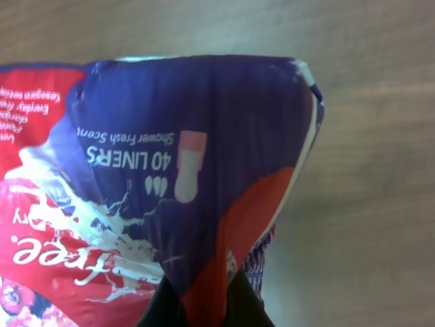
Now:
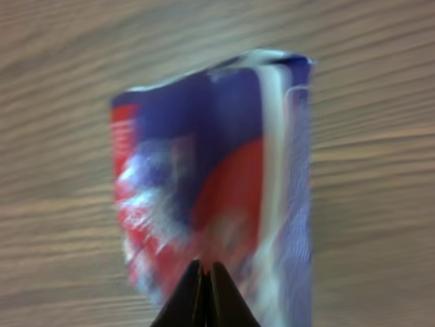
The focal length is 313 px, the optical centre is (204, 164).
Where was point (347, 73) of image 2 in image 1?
out of view
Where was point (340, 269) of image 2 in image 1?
[403, 221]
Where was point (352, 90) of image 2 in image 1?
out of view
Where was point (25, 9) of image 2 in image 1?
out of view
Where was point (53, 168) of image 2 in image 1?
hidden
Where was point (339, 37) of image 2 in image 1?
out of view
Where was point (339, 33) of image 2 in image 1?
out of view
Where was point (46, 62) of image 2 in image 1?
out of view
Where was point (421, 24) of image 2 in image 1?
out of view
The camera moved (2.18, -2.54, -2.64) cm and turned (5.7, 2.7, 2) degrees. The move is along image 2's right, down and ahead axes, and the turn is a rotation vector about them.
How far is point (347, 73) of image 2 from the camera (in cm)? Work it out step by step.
Same point in image 1: out of view, so can't triangulate
Estimated depth ≈ 21.7 cm
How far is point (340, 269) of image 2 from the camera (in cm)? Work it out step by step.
Same point in image 1: (403, 221)
Lens distortion: small
Corrected for the turn = (403, 221) rotated by (-5.7, -2.7, -2) degrees = (389, 245)
Disparity in x = 389 - 340 = 49 px
Pixels from centre = 389 - 204 = 185 px
Depth = (focal length * move right - pixels from centre * move ahead) / disparity = (313 * 2.18 - 185 * (-2.64)) / 49 = (682.34 - (-488.4)) / 49 = 1170.74 / 49 = 23.9 cm
